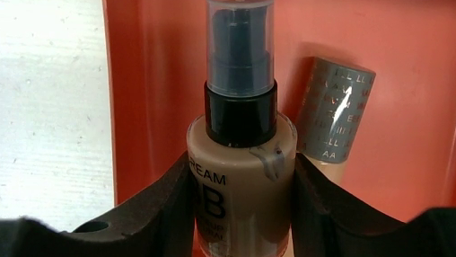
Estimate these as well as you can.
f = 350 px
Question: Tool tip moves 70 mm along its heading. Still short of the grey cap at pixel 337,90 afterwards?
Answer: nope

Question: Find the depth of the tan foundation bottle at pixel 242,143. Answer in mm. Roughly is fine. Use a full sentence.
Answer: In this image, the depth of the tan foundation bottle at pixel 242,143 is roughly 106 mm.

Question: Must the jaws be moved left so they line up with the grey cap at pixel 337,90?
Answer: nope

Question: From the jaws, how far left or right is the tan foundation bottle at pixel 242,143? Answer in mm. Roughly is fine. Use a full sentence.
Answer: The horizontal offset in the image from the tool tip to the tan foundation bottle at pixel 242,143 is 1 mm right.

